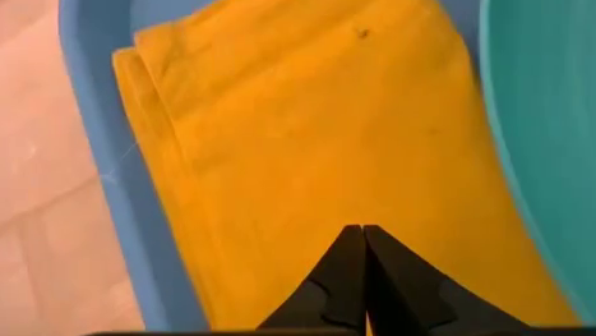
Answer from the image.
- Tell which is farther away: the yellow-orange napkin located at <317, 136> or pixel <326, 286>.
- The yellow-orange napkin located at <317, 136>.
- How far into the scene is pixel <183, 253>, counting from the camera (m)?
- 0.150 meters.
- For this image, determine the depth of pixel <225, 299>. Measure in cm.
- 14.4 centimeters.
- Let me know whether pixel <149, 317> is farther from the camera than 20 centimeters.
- No.
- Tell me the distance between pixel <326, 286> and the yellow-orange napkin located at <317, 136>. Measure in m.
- 0.073 meters.
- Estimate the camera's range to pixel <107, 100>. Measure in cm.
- 16.1 centimeters.
